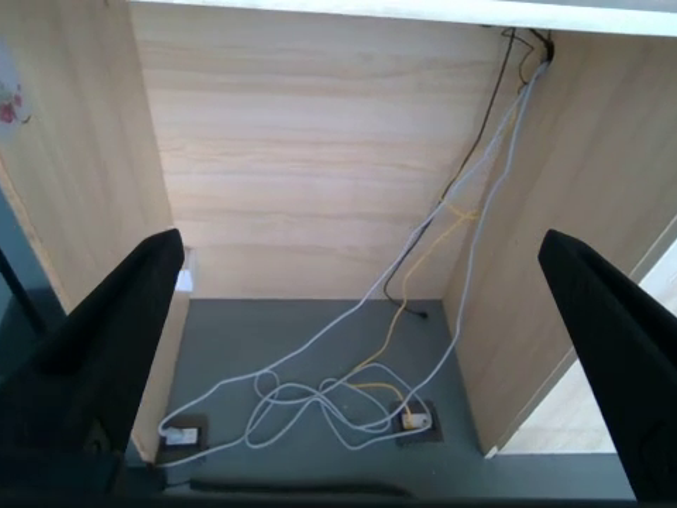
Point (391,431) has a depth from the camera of 44.3 inches.
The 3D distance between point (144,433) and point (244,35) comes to 32.0 inches.
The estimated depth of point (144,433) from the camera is 38.6 inches.
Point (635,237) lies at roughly 26.3 inches from the camera.
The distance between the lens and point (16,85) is 20.0 inches.
